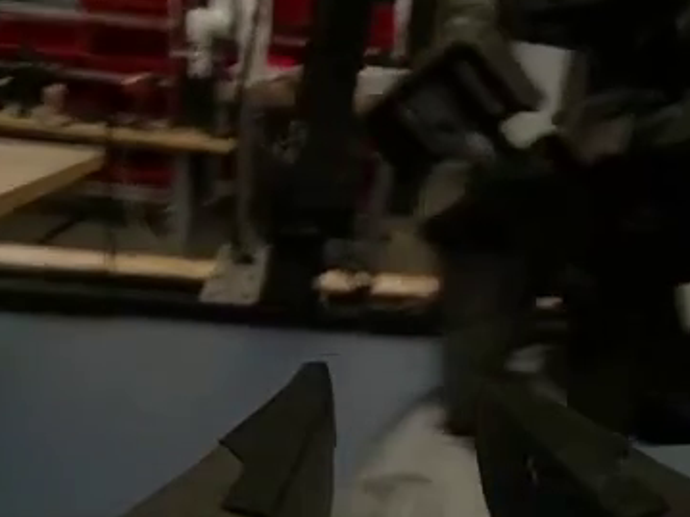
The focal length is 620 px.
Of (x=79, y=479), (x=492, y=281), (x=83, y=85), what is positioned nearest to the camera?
(x=492, y=281)

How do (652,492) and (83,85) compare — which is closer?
(652,492)

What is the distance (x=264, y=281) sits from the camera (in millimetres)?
587

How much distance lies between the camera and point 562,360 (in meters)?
0.21

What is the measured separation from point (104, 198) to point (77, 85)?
66.4 cm

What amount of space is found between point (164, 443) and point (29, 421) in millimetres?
88

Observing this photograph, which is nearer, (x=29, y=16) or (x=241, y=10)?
(x=241, y=10)

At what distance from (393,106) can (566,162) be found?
61 millimetres

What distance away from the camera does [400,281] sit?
703 millimetres

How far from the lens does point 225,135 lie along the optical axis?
2854 mm

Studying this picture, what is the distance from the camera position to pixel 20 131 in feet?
8.86

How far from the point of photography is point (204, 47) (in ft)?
8.67

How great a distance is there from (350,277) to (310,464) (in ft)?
1.83

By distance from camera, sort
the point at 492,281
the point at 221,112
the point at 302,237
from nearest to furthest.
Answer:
the point at 492,281 → the point at 302,237 → the point at 221,112

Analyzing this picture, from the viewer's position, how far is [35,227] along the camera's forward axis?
332.4cm

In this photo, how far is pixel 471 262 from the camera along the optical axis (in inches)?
7.97

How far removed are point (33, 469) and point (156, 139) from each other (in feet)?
8.19

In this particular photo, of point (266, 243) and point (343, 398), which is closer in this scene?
point (343, 398)

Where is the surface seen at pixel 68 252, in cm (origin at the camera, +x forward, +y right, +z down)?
(66.8, -29.5, -0.6)

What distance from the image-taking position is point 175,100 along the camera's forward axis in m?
3.04

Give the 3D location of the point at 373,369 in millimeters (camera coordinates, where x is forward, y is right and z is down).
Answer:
(512, 24, 93)

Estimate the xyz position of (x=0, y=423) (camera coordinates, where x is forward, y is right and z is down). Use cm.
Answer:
(38.4, -21.4, 10.3)

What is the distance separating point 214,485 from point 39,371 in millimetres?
443
